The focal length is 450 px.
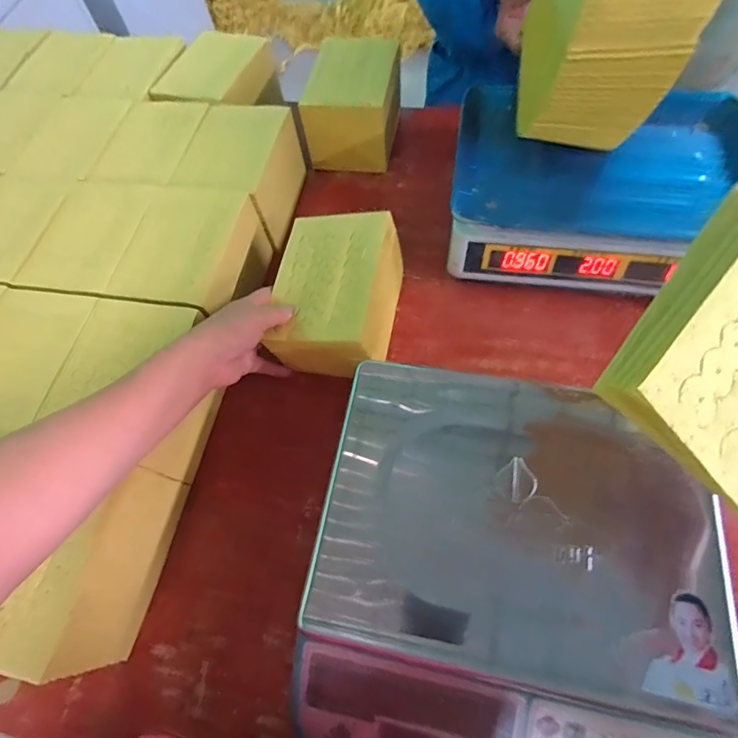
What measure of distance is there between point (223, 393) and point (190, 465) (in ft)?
0.298

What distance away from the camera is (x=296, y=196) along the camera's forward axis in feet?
2.157

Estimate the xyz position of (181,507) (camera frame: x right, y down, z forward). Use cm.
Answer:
(-19.7, 14.5, 46.9)

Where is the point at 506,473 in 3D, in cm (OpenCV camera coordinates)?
(11.3, 8.6, 36.8)

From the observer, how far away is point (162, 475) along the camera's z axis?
43.4 cm

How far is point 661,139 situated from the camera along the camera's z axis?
529mm

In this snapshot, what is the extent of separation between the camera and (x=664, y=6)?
38.7cm

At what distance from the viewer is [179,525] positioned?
468mm

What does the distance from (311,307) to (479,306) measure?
0.217 metres

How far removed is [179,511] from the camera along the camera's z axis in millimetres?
466

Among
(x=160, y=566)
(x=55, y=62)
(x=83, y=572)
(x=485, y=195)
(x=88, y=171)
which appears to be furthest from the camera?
(x=55, y=62)

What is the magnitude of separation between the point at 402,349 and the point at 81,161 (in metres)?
0.474

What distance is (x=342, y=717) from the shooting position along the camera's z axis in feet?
1.115

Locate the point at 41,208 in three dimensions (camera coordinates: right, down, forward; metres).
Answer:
(-0.392, -0.192, 0.535)

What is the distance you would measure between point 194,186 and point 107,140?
0.575 feet

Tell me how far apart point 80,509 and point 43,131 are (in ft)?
1.828

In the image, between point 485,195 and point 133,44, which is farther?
point 133,44

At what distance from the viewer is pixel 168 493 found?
0.443m

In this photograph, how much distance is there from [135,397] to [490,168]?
45.3cm

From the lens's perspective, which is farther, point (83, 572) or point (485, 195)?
point (485, 195)

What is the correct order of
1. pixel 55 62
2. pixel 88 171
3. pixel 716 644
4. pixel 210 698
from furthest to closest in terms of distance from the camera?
pixel 55 62, pixel 88 171, pixel 210 698, pixel 716 644

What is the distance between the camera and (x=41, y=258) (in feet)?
1.660

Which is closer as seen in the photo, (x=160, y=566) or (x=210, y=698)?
(x=210, y=698)
